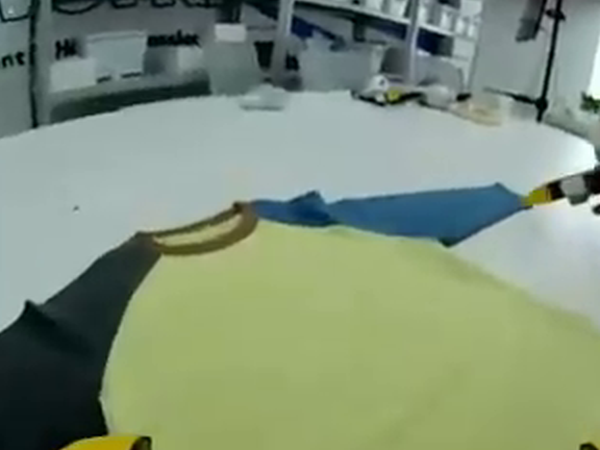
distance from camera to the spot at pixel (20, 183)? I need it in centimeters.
51.5cm

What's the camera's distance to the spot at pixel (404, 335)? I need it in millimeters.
283mm

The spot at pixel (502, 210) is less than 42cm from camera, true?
no

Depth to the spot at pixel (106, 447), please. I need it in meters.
0.091m

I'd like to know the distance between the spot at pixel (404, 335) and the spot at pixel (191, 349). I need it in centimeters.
15.2cm

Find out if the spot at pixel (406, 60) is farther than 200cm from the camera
yes

